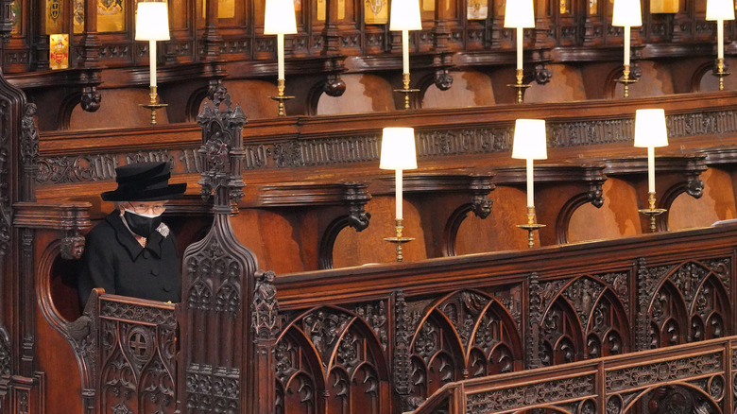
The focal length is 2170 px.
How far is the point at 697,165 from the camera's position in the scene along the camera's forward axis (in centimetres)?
1215

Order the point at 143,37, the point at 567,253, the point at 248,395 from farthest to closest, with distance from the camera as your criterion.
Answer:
1. the point at 143,37
2. the point at 567,253
3. the point at 248,395

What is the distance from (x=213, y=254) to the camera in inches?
307

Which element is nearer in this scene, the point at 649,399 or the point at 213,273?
the point at 213,273

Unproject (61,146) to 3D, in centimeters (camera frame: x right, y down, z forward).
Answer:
(-136, -27, 960)

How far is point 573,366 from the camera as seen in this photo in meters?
7.76

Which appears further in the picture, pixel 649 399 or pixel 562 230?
pixel 562 230

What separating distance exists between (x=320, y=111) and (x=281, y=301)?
18.3 feet

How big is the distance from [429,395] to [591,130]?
5.22 meters

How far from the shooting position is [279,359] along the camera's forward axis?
25.9 feet

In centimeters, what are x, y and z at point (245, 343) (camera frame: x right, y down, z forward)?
(-43, 48, 763)

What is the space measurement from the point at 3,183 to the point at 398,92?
161 inches

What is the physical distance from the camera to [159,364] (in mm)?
8113

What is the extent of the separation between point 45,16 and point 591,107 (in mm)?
3644

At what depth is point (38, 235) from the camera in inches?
352

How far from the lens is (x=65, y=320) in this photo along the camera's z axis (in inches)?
346

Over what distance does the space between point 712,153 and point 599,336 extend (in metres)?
4.35

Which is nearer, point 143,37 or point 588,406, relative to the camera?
point 588,406

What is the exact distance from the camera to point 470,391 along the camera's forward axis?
738 centimetres

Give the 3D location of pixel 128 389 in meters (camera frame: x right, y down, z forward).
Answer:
(-0.92, 0.70, 8.31)

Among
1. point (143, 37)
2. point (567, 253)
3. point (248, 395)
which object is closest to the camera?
point (248, 395)

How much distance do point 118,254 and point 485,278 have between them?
1.50m

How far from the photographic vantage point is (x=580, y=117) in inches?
524
